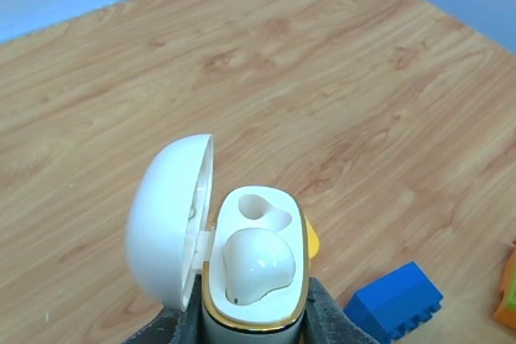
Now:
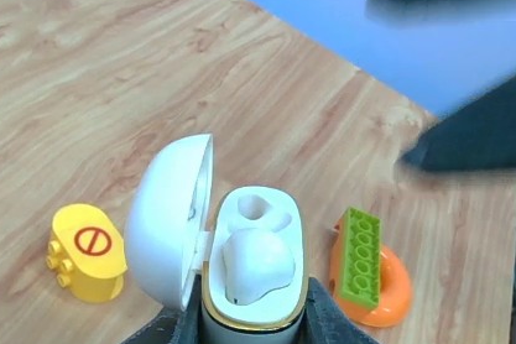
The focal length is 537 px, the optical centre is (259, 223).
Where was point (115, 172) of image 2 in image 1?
[313, 175]
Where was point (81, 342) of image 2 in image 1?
hidden
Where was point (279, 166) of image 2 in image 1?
[462, 180]
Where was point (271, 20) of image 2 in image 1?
[473, 36]
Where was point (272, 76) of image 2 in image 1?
[468, 92]
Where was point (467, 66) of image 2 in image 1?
out of view
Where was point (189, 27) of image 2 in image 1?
[391, 46]
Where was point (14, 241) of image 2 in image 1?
hidden
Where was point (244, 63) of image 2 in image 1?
[440, 80]
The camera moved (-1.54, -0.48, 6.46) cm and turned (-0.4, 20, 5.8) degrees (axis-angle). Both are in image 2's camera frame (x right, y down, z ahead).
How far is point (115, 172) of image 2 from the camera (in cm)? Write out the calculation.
Match in image 1: (313, 175)
Lens distortion: small
Without the rotation = (313, 175) rotated by (0.4, -20, -5.8) degrees = (117, 174)
Parallax in x = 117 − 115 = 2 px, too small to triangulate
Estimated depth ≈ 44.1 cm
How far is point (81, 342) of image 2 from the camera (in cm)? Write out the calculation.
Match in image 1: hidden, so can't triangulate
Estimated depth ≈ 33.9 cm
